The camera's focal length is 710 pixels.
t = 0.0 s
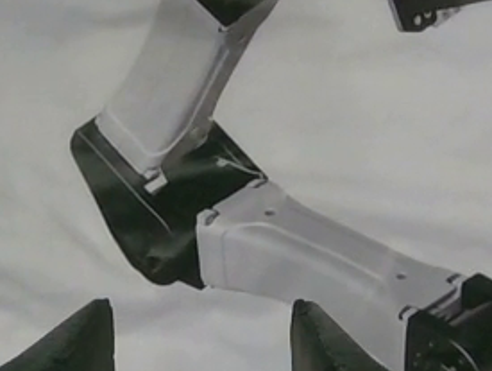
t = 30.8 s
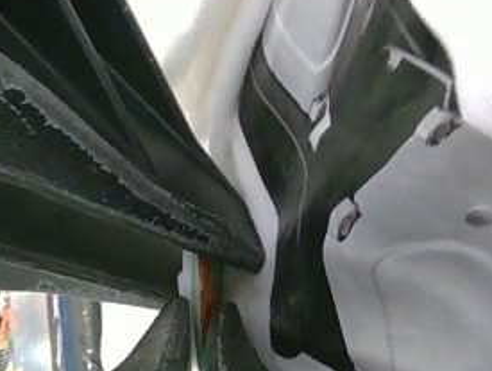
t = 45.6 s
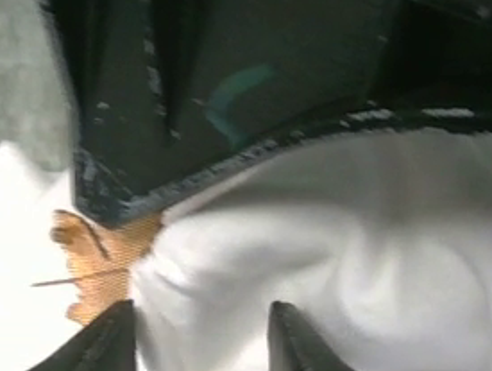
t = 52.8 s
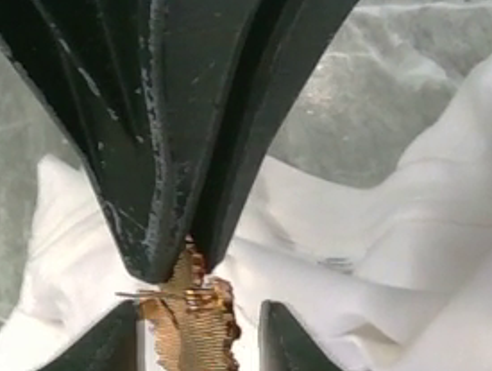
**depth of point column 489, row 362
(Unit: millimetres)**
The camera is 182 mm from point column 489, row 362.

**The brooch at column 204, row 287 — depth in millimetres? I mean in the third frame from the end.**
Roughly 148 mm from the viewpoint.

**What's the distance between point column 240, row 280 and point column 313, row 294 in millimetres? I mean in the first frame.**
Straight line: 29 mm.

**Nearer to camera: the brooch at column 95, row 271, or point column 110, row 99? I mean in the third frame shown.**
That's point column 110, row 99.

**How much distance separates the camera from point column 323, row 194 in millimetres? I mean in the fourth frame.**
Roughly 284 mm.

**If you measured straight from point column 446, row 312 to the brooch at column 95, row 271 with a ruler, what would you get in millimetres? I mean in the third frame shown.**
They're about 84 mm apart.

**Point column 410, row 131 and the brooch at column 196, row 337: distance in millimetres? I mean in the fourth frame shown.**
It's about 167 mm.

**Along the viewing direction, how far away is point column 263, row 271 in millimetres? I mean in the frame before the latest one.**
Its depth is about 136 mm.

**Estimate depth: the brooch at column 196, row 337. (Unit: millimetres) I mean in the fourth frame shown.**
140 mm, roughly.

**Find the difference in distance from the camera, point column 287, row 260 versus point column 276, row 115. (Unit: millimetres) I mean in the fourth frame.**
Point column 287, row 260 is 120 mm farther back.

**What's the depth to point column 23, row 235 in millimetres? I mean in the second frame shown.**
That's 125 mm.

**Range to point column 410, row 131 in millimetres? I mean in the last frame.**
That's 281 mm.

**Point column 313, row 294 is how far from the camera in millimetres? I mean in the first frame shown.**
273 mm from the camera.

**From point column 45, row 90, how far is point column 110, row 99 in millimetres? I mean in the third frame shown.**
Approximately 134 mm.

